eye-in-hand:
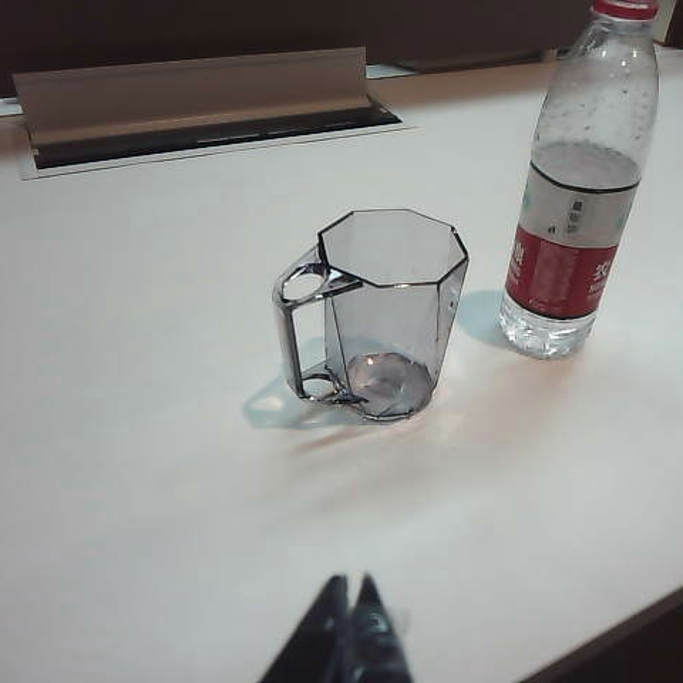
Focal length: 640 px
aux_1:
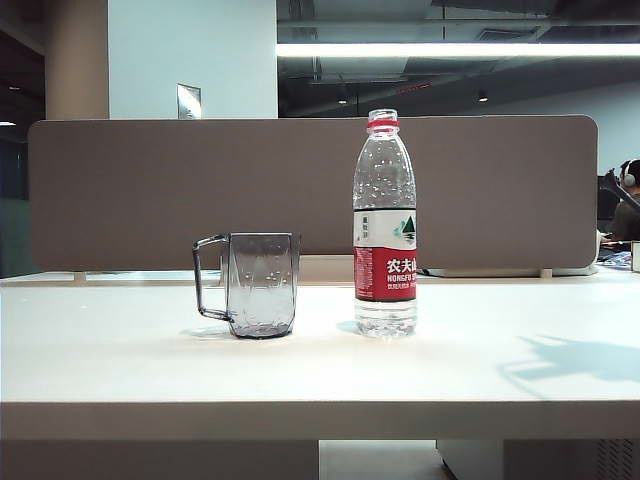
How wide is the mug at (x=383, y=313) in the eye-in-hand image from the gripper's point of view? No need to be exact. 98 mm
